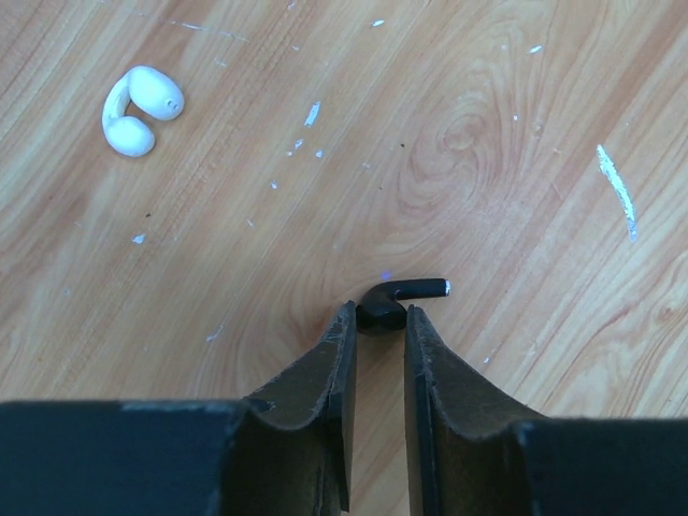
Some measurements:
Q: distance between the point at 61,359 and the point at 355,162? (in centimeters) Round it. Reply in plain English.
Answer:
Taking depth into account, the point at 61,359 and the point at 355,162 are 12 centimeters apart.
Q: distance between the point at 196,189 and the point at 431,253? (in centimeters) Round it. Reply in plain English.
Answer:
Taking depth into account, the point at 196,189 and the point at 431,253 are 8 centimeters apart.
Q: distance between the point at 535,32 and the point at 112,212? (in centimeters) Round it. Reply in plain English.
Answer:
Taking depth into account, the point at 535,32 and the point at 112,212 are 15 centimeters apart.
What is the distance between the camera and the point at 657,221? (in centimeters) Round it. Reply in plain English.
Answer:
The point at 657,221 has a depth from the camera of 15 centimeters.
